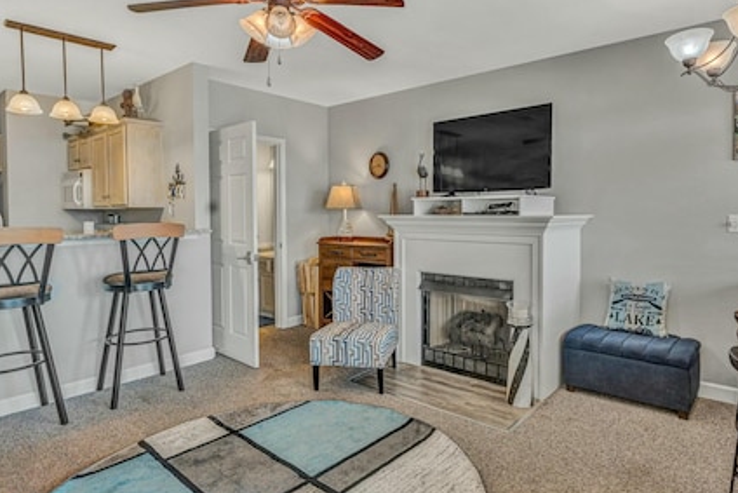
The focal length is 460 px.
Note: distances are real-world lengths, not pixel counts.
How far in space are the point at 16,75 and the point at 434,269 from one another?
427 cm

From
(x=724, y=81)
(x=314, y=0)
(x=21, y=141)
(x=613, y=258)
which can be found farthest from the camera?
(x=21, y=141)

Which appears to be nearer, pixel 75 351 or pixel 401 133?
pixel 75 351

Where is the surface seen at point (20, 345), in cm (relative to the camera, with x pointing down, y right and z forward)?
(66, -233, 329)

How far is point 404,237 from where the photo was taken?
4.04m

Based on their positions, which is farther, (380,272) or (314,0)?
(380,272)

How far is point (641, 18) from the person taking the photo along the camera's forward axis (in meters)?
2.88

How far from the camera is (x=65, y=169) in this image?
5491 mm

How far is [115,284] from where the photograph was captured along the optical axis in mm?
3371

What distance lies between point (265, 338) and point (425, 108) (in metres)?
2.86

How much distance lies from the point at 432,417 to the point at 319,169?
3441 mm

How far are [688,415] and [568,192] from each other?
1781mm

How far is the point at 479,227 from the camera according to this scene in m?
3.48

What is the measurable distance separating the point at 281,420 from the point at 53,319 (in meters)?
1.82

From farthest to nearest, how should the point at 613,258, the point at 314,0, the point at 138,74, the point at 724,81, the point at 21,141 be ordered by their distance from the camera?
the point at 21,141
the point at 138,74
the point at 613,258
the point at 724,81
the point at 314,0

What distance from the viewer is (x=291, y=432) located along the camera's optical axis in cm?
274

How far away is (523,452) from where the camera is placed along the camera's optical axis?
8.21ft

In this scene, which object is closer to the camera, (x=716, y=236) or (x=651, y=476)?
(x=651, y=476)

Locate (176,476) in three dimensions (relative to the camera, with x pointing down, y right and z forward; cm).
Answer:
(111, -92, 233)

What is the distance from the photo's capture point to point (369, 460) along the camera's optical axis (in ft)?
7.93

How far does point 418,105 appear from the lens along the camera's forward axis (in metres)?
4.64

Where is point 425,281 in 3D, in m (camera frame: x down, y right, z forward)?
(0.30, 0.50, 3.92)

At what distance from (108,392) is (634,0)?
14.5 ft
